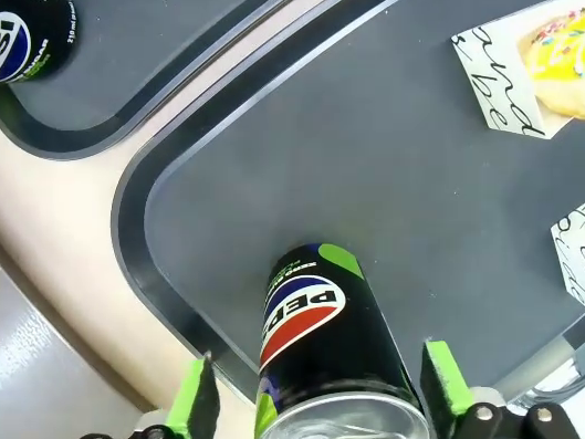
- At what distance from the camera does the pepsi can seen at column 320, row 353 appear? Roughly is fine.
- Its depth is about 12 cm.
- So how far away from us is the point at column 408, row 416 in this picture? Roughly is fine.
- 10 cm or so.
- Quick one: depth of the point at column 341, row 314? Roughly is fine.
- Depth: 14 cm.
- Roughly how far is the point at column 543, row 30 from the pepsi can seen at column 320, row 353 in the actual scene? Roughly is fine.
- My estimate is 15 cm.
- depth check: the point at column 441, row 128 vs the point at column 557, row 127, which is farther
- The point at column 441, row 128 is more distant.
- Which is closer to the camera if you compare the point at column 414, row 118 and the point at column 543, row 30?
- The point at column 543, row 30 is in front.
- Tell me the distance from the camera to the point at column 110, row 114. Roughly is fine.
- Close to 18 cm.
